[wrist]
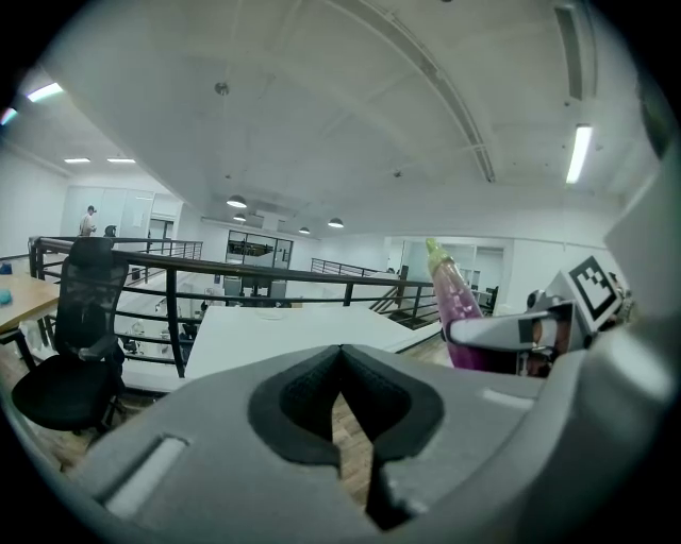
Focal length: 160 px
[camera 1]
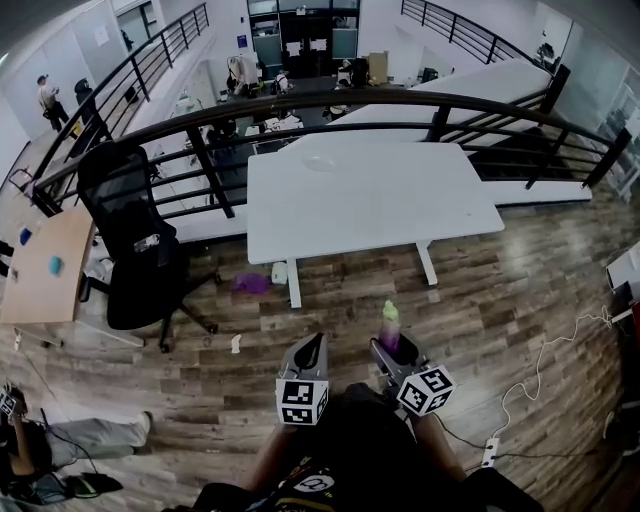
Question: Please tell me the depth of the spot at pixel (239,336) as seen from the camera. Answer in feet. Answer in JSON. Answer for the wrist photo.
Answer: {"answer_ft": 2.0}

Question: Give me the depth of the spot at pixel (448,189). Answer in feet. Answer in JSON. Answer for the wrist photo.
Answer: {"answer_ft": 11.9}

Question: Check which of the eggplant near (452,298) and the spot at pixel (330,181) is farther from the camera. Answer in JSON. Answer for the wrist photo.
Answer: {"answer": "spot at pixel (330,181)"}

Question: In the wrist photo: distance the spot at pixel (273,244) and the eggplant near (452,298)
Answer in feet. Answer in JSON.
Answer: {"answer_ft": 24.7}

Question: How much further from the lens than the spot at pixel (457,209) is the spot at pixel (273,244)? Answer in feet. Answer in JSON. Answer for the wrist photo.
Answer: {"answer_ft": 9.5}

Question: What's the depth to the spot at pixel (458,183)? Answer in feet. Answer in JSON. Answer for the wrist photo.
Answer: {"answer_ft": 10.7}

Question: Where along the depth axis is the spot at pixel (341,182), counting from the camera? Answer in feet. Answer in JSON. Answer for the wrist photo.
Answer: {"answer_ft": 15.0}

